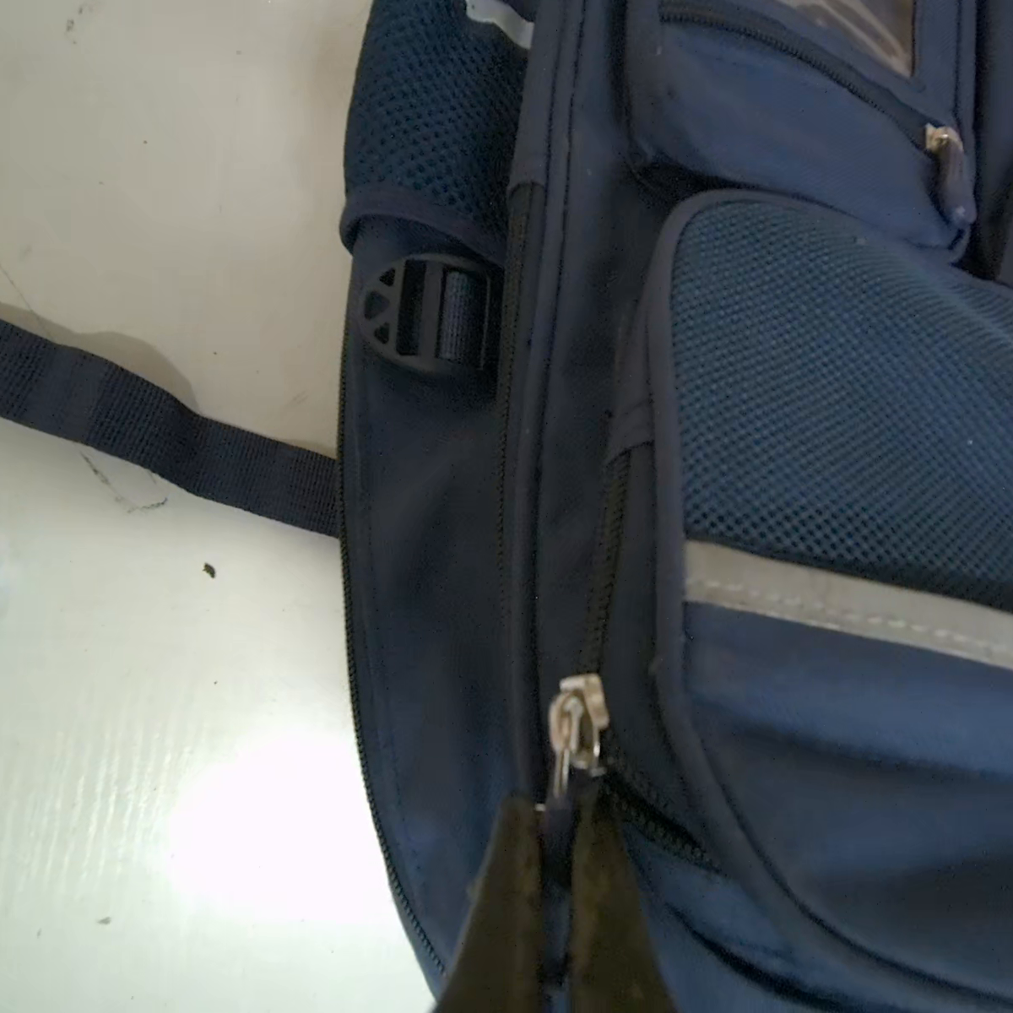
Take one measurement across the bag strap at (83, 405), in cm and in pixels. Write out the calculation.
Physical span ≈ 2.4 cm
Edge pixels: (70, 440), (101, 358)
Apparent span = √((101 - 70)² + (440 - 358)²) = 88 px
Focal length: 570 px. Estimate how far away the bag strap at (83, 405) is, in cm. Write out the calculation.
Distance = focal length · physical span / apparent span = 570 · 2.4 / 88 = 15.5 cm
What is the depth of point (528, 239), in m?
0.136
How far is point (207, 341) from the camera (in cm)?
18.4
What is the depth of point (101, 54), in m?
0.176
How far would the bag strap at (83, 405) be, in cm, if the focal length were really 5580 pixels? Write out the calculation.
Distance = focal length · physical span / apparent span = 5580 · 2.4 / 88 = 152.2 cm
